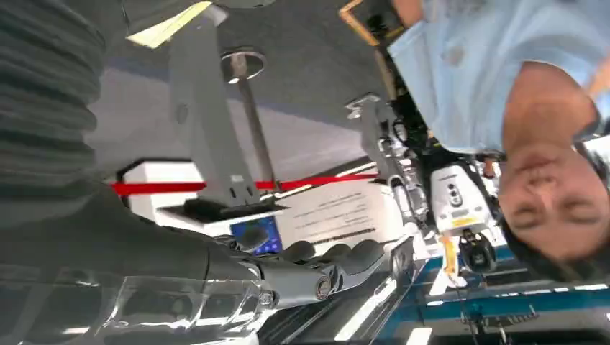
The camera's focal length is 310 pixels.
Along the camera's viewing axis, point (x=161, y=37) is 53 cm out.
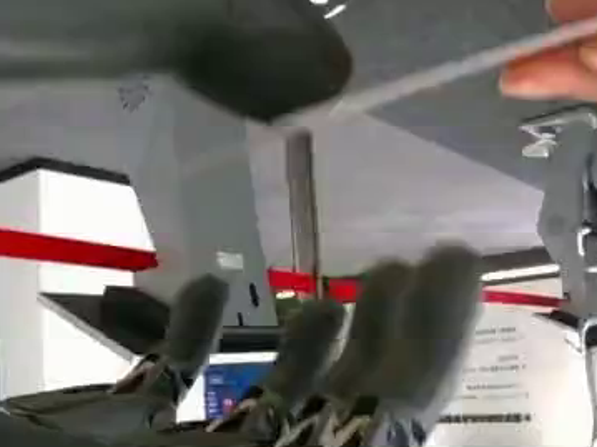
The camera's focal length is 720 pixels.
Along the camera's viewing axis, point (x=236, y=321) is 133 cm out.
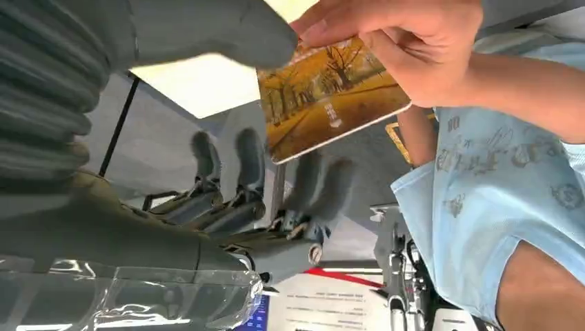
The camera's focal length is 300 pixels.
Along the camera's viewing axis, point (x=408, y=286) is 173 cm out.
